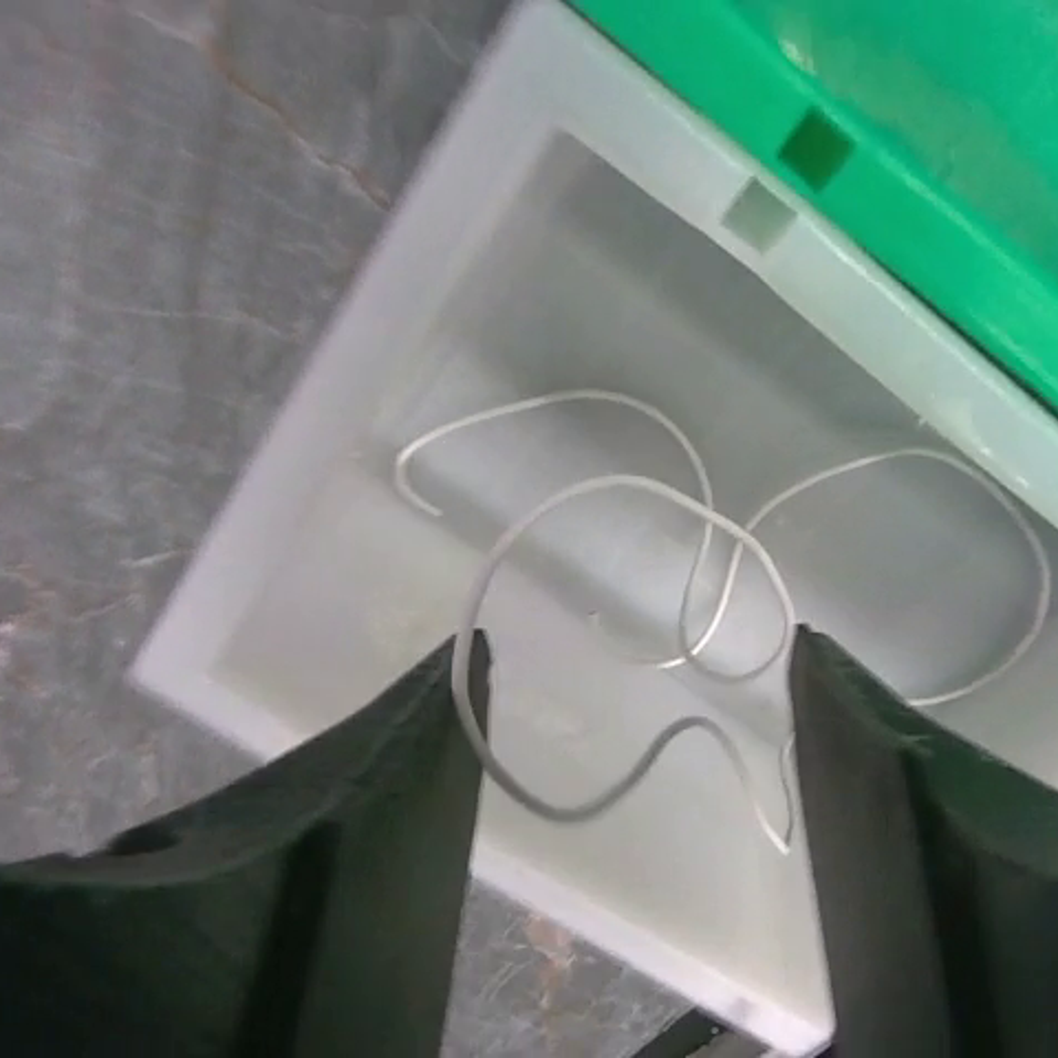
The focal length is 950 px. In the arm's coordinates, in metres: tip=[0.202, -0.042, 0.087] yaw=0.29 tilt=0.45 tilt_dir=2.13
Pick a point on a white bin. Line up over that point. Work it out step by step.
White bin: pixel (344, 375)
Spot straight below the gripper: (679, 484)
Gap right in the picture ≈ -0.037 m
Gap up in the picture ≈ 0.047 m
Picture right, in the arm's axes = (cos(yaw), sin(yaw)) = (cos(0.29), sin(0.29)) = (0.958, 0.286)
Picture up, in the arm's axes = (-sin(yaw), cos(yaw)) = (-0.286, 0.958)
Move = gap right × picture right + gap up × picture up = -0.037 × (0.958, 0.286) + 0.047 × (-0.286, 0.958) = (-0.049, 0.034) m
Goal = tip + move = (0.202, -0.042) + (-0.049, 0.034) = (0.153, -0.008) m
Distance to move = √((-0.049)² + 0.034²) = 0.060 m
Already lined up (within 0.02 m)? 0.060 ≥ 0.02, so no
